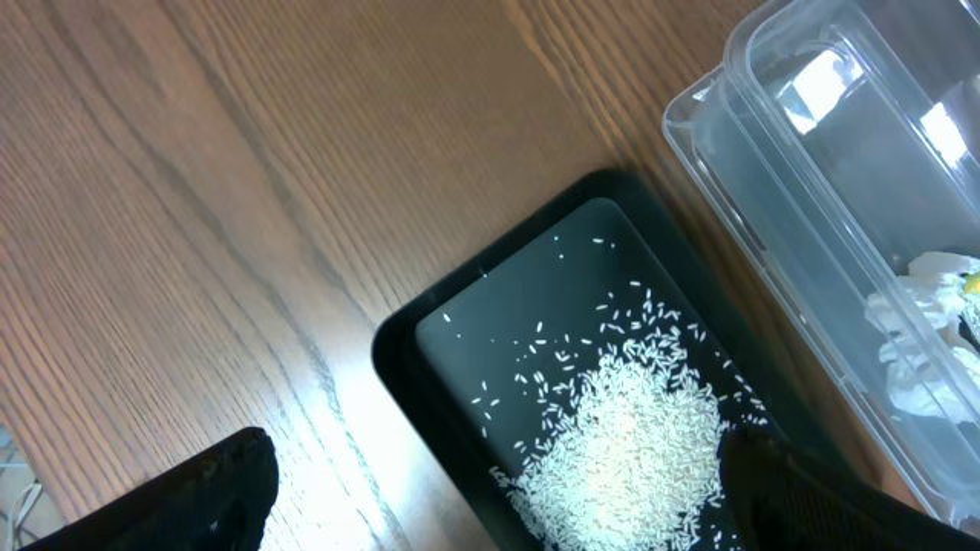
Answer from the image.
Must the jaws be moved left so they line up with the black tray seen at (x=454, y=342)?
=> yes
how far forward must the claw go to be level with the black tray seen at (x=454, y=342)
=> Roughly 8in ahead of the tips.
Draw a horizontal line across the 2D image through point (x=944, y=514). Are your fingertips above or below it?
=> In the 2D image, the fingertips are above point (x=944, y=514).
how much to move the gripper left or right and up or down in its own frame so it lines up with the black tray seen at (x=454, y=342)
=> Move the gripper 1in to the left and 4in down.
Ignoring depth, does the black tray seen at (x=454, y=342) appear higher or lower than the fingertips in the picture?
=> In the picture, the black tray seen at (x=454, y=342) appears higher than the fingertips.
